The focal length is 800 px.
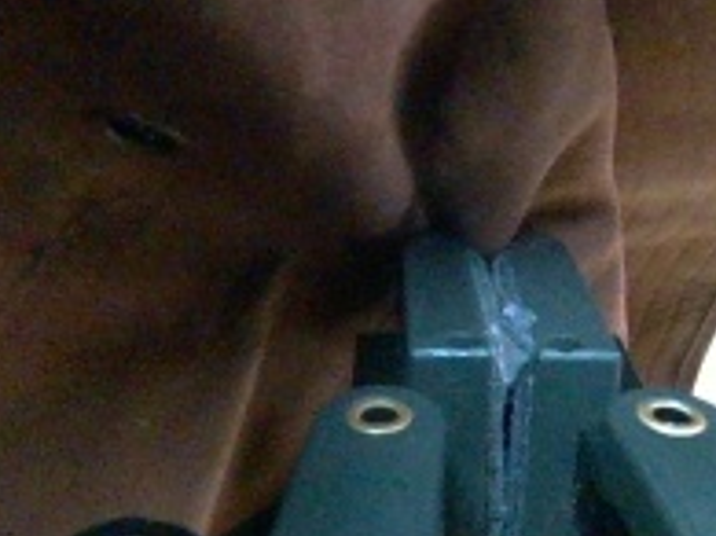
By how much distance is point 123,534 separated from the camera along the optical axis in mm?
62

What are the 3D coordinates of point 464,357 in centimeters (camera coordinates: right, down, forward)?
(1.1, 0.9, 8.0)

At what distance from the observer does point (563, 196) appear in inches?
4.51

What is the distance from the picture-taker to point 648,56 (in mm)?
127

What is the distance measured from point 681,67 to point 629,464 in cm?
8.5

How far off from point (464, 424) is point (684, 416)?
0.022m

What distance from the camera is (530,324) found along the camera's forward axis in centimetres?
8.6

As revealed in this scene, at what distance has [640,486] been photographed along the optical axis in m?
0.064

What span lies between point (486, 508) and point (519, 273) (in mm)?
28

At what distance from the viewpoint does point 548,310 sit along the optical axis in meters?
0.088

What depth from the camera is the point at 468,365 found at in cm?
8.0

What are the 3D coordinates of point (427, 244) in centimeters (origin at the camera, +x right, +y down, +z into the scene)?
(0.9, -0.3, 10.2)

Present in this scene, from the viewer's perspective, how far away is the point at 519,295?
0.091 m

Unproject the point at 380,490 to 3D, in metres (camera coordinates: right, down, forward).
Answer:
(0.002, 0.018, 0.064)

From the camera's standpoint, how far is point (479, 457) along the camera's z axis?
84mm
